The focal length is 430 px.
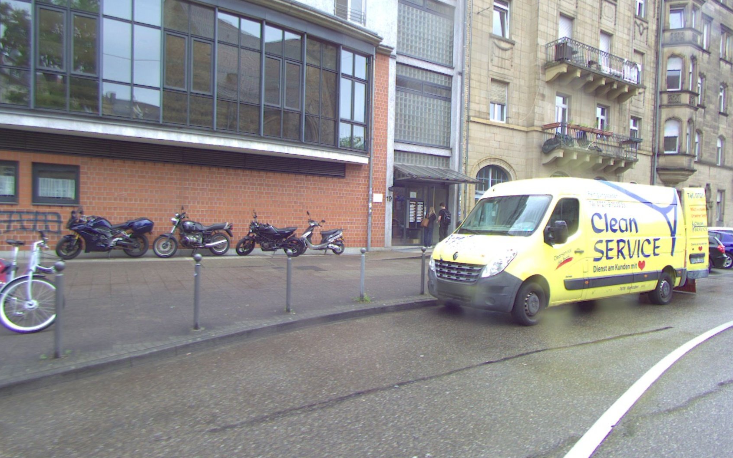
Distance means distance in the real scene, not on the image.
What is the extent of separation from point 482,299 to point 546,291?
46.1 inches

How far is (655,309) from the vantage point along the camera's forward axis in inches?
319

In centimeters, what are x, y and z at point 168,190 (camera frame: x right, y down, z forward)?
(-570, -105, 1225)

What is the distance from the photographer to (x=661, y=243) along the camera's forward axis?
9026 mm

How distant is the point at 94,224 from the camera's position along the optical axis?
35.0 feet

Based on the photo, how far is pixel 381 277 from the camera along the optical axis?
9.67m

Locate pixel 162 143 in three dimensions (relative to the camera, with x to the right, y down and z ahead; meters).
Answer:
(-5.84, -2.36, 12.18)

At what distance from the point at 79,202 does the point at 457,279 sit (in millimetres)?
10019

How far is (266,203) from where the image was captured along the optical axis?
45.2 feet

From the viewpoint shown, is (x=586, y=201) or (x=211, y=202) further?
(x=211, y=202)

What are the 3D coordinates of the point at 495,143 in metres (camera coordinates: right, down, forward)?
(5.72, -3.65, 19.05)

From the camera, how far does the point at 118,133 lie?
11.5m

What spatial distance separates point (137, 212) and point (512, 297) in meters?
10.1

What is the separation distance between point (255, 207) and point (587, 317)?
387 inches

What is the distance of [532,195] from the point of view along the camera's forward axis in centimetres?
841

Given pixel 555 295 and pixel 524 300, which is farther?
pixel 555 295

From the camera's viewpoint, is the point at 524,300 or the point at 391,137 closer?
the point at 524,300

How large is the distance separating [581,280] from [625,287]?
6.13 ft

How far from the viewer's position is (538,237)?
6.90 meters

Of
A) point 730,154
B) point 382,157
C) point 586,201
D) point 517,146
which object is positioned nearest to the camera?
point 586,201

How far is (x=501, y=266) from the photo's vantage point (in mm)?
6657

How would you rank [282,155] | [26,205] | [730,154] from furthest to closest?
[730,154] → [282,155] → [26,205]

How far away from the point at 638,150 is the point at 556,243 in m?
22.8
